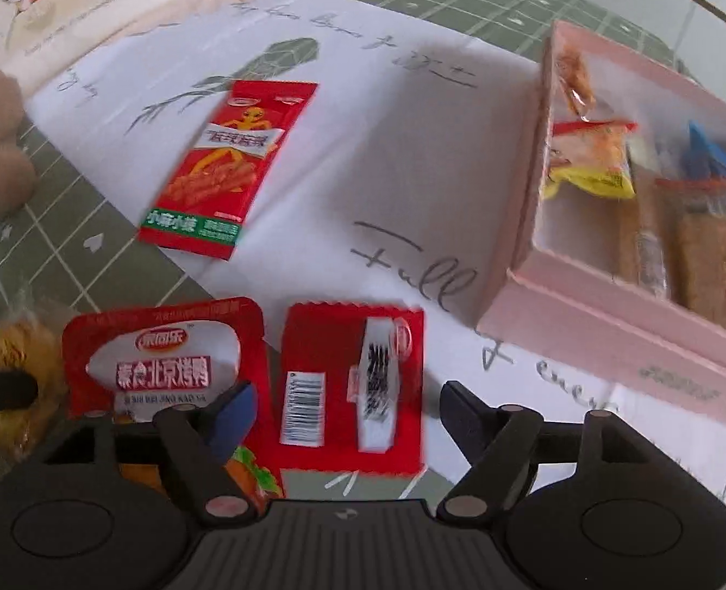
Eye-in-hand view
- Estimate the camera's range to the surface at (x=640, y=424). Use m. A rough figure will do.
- 0.15m
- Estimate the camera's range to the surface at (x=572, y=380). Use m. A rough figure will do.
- 0.16m
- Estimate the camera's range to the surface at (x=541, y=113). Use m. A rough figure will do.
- 0.16m
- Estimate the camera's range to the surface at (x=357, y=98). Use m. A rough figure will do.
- 0.25m
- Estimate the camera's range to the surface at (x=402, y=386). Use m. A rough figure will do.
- 0.16m
